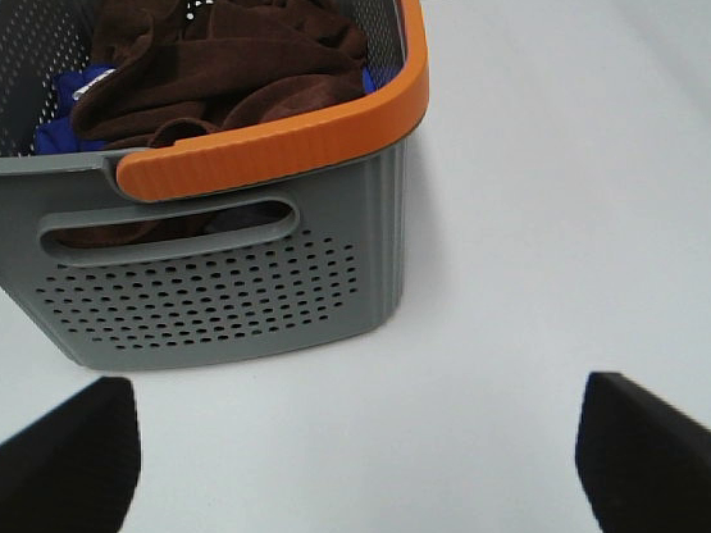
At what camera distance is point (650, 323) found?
0.416 m

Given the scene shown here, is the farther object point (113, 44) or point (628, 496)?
point (113, 44)

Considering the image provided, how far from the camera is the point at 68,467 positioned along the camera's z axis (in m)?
0.094

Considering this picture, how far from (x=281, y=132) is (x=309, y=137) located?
0.040 feet

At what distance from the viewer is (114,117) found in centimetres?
39.8

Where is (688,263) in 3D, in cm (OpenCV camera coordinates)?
(23.3, -0.2, 44.5)

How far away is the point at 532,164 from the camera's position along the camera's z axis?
51.9 centimetres

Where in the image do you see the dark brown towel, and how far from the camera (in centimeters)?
[226,64], 42.4 centimeters

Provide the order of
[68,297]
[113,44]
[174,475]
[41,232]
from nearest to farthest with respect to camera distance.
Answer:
[41,232] → [68,297] → [174,475] → [113,44]

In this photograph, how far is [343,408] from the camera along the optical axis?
39.3 cm

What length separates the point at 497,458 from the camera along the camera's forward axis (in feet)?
1.205

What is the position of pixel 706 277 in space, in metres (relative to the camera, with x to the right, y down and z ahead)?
(0.240, 0.007, 0.436)

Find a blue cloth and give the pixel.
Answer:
[65,103]

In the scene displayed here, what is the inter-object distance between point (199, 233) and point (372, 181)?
0.095m

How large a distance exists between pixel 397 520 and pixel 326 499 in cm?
4.2

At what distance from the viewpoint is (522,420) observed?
0.380 metres

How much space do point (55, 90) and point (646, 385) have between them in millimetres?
467

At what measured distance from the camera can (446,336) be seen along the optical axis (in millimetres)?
421

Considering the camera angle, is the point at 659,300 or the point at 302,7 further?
the point at 302,7
